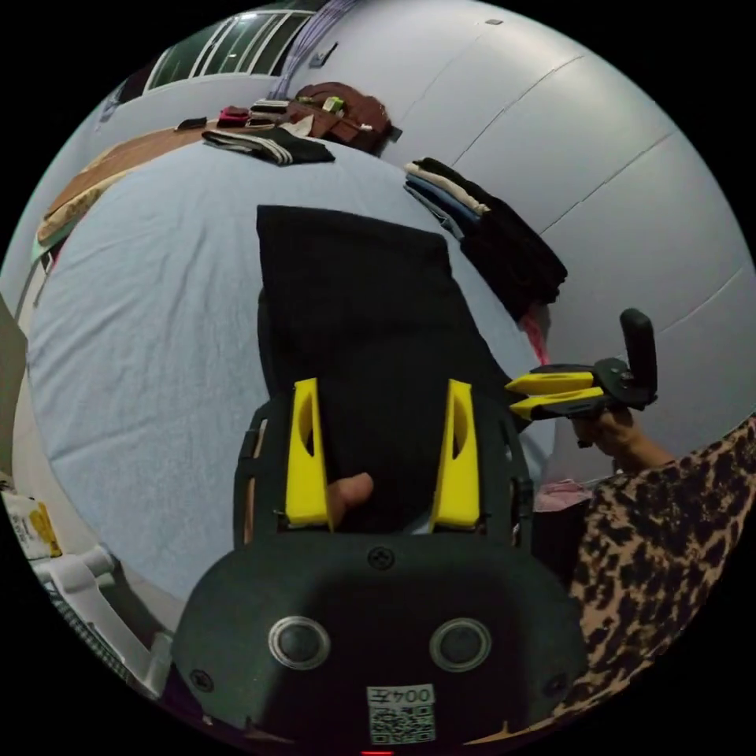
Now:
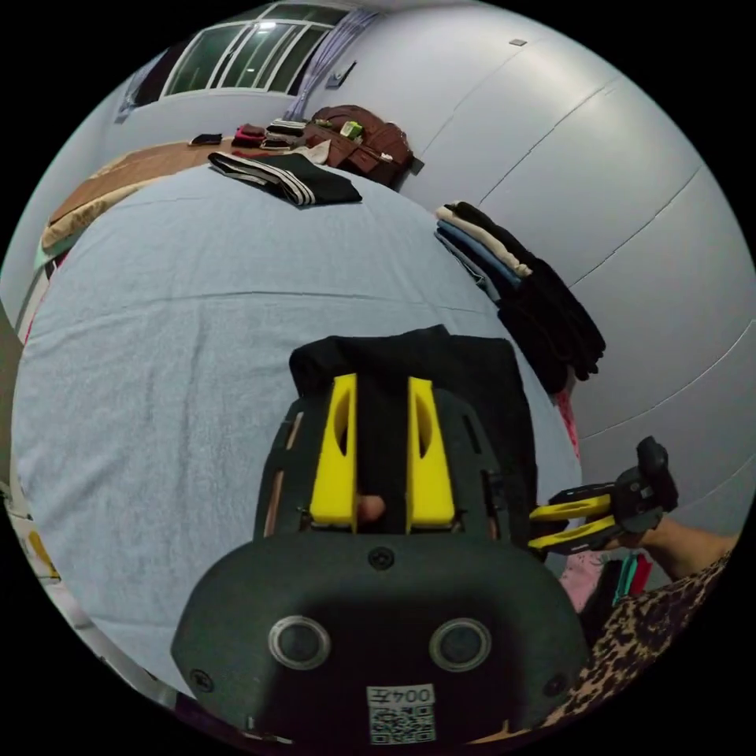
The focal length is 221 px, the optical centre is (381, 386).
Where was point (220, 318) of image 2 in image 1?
[219, 229]
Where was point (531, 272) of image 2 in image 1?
[489, 209]
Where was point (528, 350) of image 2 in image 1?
[490, 279]
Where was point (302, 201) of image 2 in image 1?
[281, 161]
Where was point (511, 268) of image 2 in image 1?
[471, 208]
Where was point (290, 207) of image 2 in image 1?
[271, 167]
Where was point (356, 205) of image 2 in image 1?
[330, 164]
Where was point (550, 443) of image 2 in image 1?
[514, 357]
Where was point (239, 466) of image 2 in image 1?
[220, 302]
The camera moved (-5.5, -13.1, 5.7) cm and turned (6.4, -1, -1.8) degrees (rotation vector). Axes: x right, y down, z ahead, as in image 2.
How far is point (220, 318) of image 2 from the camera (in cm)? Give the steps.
Match in image 1: (219, 229)
Lens distortion: too large to triangulate
Depth ≈ 17.7 cm
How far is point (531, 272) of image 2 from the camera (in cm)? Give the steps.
Match in image 1: (489, 209)
Lens distortion: too large to triangulate
Depth ≈ 43.5 cm
